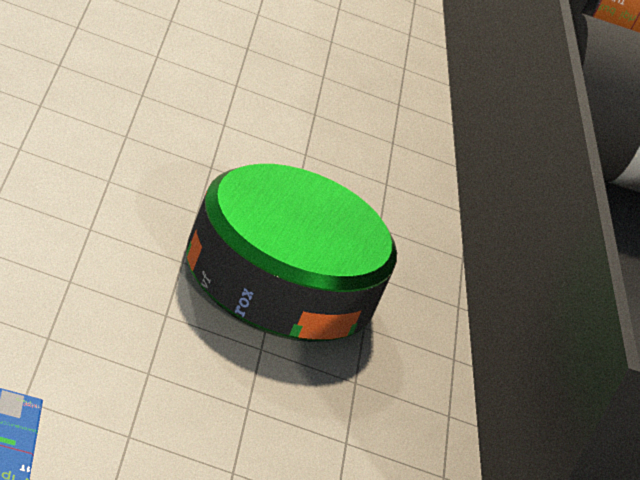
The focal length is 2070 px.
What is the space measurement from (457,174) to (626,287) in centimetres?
10.1

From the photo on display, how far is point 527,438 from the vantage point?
2.546 ft

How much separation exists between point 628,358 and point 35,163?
0.308m

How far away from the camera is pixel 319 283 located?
83.2cm

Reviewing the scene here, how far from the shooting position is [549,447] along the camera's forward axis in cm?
74.8

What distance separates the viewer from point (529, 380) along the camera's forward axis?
0.795 m

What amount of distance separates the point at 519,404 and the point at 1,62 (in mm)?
306

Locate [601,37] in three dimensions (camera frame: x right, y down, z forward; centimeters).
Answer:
(13.7, -9.9, 100.8)

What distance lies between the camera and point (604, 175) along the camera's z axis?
3.373 ft

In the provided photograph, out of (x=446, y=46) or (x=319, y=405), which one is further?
(x=446, y=46)

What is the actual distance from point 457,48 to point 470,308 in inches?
8.85

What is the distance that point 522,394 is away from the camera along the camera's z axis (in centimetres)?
79.9

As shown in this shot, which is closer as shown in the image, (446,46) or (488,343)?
(488,343)

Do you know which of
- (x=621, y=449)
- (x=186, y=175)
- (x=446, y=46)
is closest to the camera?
(x=621, y=449)

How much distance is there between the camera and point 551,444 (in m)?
0.746

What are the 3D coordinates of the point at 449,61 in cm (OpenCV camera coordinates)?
(6.9, -9.5, 110.4)

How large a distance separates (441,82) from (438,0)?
9.7cm

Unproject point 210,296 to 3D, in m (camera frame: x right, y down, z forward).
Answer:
(-0.045, 0.023, 0.849)

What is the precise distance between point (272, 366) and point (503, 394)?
93 millimetres

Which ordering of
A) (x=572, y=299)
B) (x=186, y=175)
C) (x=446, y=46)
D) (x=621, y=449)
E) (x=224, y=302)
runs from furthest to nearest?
(x=446, y=46) → (x=186, y=175) → (x=224, y=302) → (x=572, y=299) → (x=621, y=449)

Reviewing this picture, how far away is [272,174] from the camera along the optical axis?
34.73 inches

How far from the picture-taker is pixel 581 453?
0.712m
